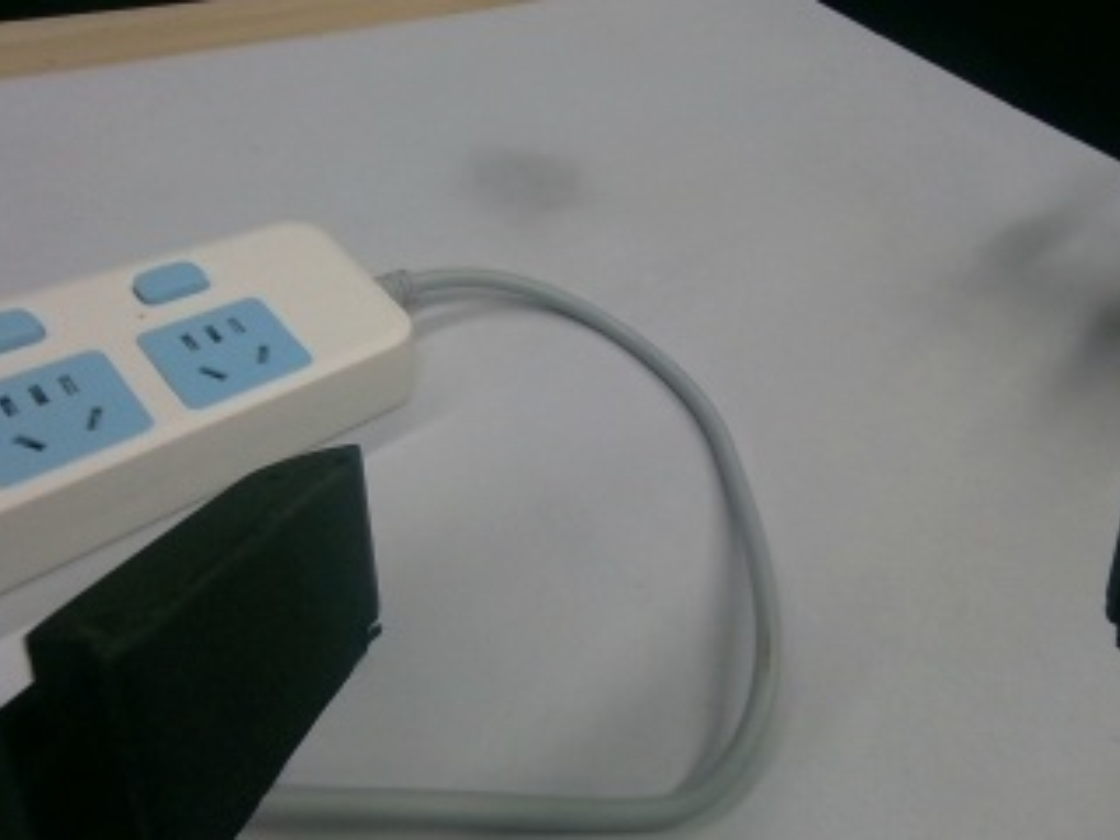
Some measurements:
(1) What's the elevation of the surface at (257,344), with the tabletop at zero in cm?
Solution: 2.9 cm
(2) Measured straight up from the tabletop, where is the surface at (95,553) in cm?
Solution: 0.0 cm
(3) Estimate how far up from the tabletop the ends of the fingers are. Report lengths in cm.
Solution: 11.2 cm
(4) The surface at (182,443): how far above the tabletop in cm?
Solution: 2.7 cm
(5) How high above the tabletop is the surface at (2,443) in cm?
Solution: 3.0 cm
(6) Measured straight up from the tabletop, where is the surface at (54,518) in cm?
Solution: 2.1 cm
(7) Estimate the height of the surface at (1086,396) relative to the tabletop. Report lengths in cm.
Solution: 0.0 cm
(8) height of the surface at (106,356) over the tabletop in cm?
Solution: 3.0 cm
